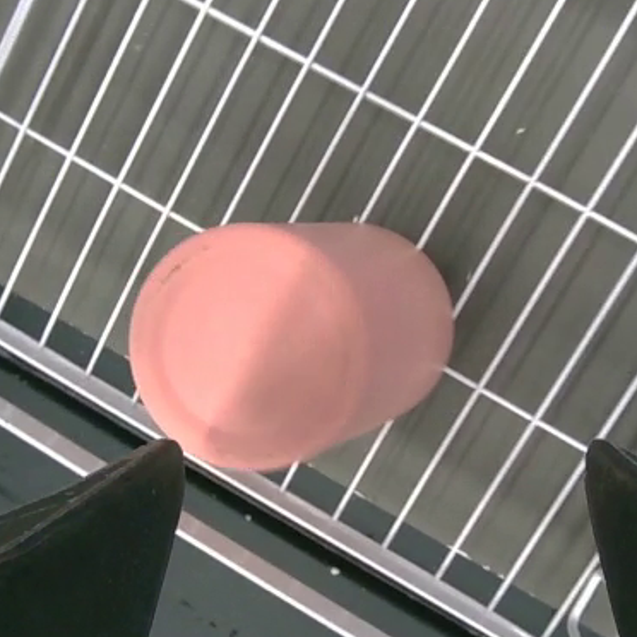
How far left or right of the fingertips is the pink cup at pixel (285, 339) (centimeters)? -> 2.3 cm left
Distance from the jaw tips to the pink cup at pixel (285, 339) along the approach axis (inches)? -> ~1.0 in
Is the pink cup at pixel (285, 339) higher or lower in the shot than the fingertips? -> higher
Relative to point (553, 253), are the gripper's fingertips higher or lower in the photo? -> lower
